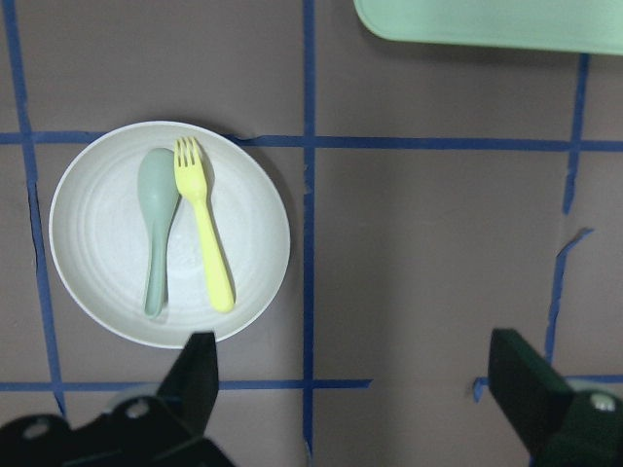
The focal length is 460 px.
From this vantage point, how far off is the plate at pixel (98, 233)? Use centimeters.
Answer: about 40.3 cm
What's the plate at pixel (98, 233)'s width? Use centimeters.
Answer: about 20.1 cm
Let me know the depth of the fork. Use centimeters.
Answer: about 37.9 cm
Depth of the spoon from the viewer? Use centimeters.
Answer: about 38.5 cm
